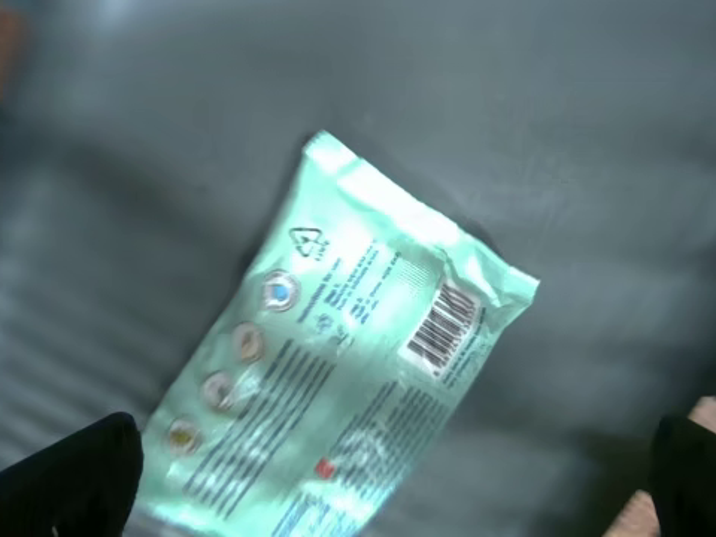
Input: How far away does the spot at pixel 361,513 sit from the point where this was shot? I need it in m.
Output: 0.165 m
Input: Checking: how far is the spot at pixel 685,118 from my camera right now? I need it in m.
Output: 0.145 m
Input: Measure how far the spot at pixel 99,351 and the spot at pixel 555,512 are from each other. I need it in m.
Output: 0.171 m
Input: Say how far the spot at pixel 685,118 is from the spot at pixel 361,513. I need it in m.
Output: 0.167 m
